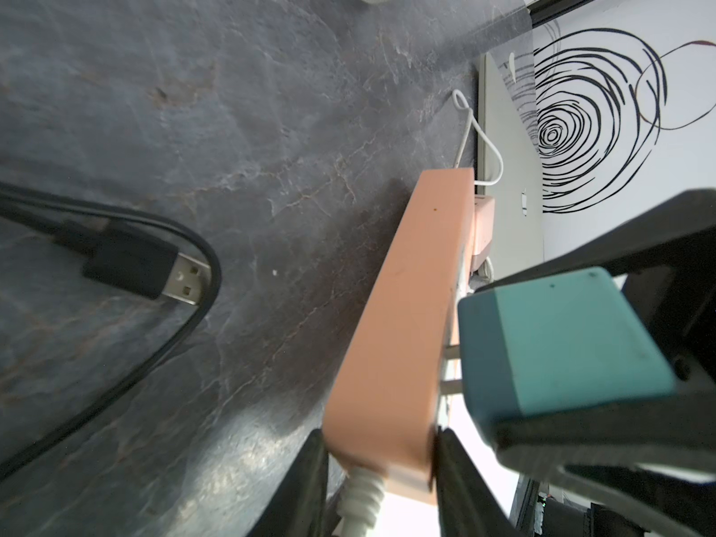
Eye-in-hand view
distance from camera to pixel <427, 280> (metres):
0.11
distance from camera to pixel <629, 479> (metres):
0.07
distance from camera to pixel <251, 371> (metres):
0.11
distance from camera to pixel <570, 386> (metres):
0.07
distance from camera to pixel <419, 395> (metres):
0.08
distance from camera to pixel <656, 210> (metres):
0.09
